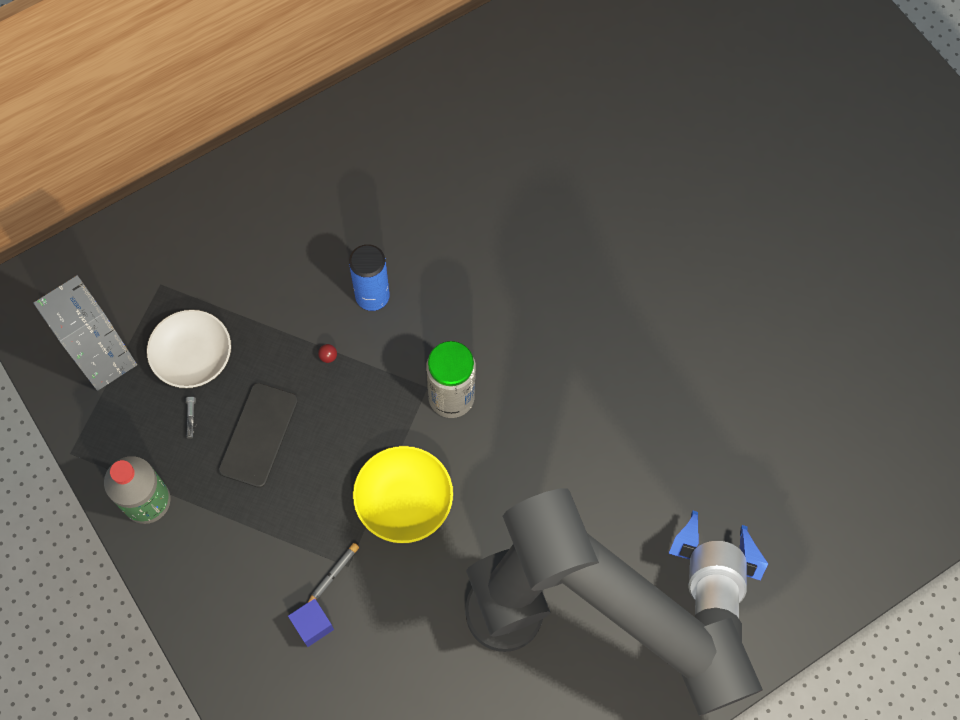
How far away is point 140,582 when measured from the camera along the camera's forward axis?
6.276 feet

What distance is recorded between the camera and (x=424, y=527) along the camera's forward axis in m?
1.94

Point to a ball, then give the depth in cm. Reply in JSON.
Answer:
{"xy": [327, 353], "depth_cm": 201.0}

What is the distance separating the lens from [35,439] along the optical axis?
113.10 inches

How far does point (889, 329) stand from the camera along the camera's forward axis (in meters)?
2.07

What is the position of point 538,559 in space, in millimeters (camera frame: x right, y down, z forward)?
(65, 223, 1499)

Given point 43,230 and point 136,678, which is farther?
point 136,678

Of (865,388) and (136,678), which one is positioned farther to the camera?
(136,678)

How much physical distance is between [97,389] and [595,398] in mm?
748

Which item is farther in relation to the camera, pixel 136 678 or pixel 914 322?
pixel 136 678

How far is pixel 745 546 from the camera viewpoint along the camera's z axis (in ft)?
5.92

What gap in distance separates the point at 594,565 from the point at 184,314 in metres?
0.83

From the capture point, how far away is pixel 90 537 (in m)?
2.80

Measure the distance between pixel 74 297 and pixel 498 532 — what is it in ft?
2.24

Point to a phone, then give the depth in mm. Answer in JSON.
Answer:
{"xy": [258, 435], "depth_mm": 1984}

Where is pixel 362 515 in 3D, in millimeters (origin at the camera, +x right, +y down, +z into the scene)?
(-169, 223, 1924)

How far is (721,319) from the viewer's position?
2.07 meters

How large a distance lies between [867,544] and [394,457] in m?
0.70

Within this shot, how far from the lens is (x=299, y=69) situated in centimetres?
219.1
